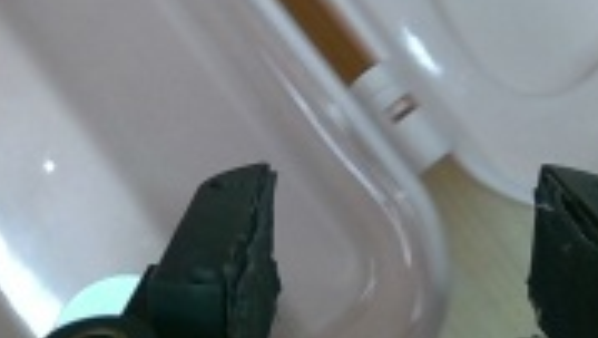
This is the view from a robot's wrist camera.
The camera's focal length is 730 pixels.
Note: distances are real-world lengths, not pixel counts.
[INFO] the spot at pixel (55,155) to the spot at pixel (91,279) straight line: 4.5 centimeters
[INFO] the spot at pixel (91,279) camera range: 25.1 centimeters
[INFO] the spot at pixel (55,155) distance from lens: 25.7 centimeters
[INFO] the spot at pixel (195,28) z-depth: 26.1 centimeters
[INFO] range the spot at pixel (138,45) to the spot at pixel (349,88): 15.5 centimeters
